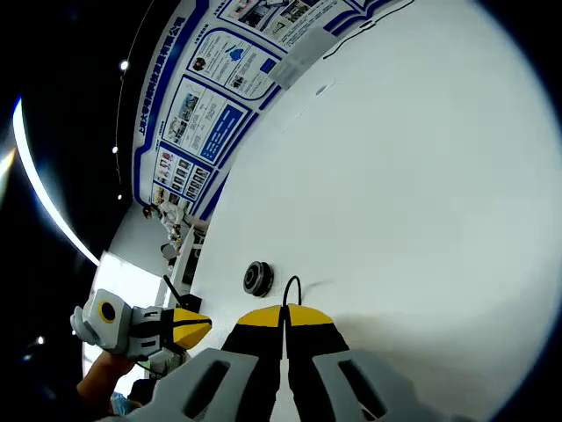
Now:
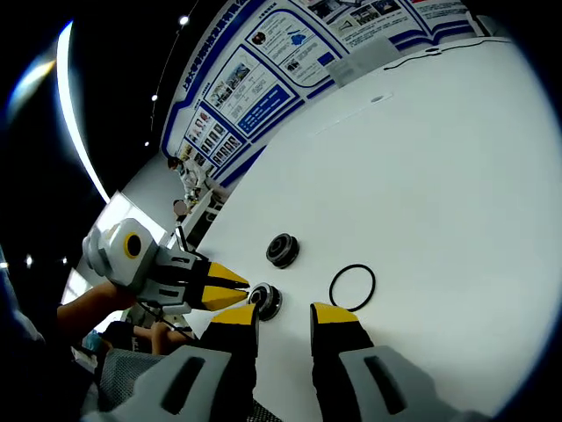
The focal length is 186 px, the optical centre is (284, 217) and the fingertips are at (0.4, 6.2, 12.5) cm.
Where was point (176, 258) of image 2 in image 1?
[148, 314]
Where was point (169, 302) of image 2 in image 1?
[151, 352]
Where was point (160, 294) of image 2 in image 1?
[142, 347]
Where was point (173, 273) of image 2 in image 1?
[147, 327]
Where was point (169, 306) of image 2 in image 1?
[152, 355]
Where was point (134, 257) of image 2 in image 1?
[112, 321]
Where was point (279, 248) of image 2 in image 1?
[253, 278]
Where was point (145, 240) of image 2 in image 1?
[117, 305]
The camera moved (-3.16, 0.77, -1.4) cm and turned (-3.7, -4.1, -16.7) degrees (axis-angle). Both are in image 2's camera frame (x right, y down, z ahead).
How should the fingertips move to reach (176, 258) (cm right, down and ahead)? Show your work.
In image 1: (148, 314)
Lens distortion: too large to triangulate
Depth by eye: about 19.7 cm
Right of the camera: about -13.2 cm
Down from the camera: about 5.1 cm
From the fingertips = (right, down, depth) - fingertips = (-13.2, 5.1, 19.7) - (0.4, 6.2, 12.5) = (-13.6, -1.1, 7.2) cm
Is that point where the fingertips would close? no
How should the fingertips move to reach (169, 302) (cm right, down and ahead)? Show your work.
In image 1: (151, 352)
Lens distortion: too large to triangulate
Depth by eye: about 15.4 cm
Right of the camera: about -12.2 cm
Down from the camera: about 9.0 cm
From the fingertips = (right, down, depth) - fingertips = (-12.2, 9.0, 15.4) - (0.4, 6.2, 12.5) = (-12.6, 2.8, 2.9) cm
Is that point where the fingertips would close? no
